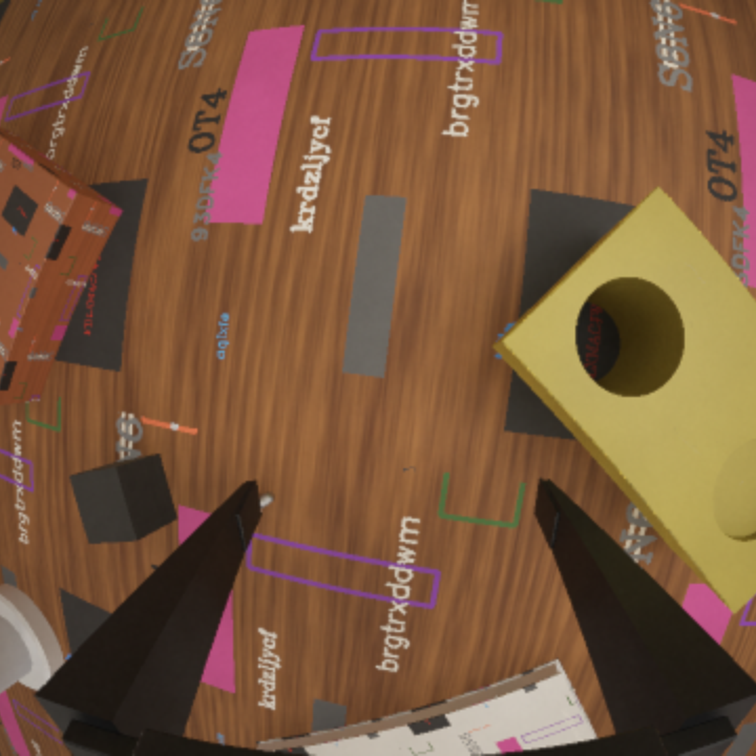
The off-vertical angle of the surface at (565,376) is 90°.
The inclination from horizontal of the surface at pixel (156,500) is 90°.
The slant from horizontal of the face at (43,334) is 90°.
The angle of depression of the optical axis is 79°.
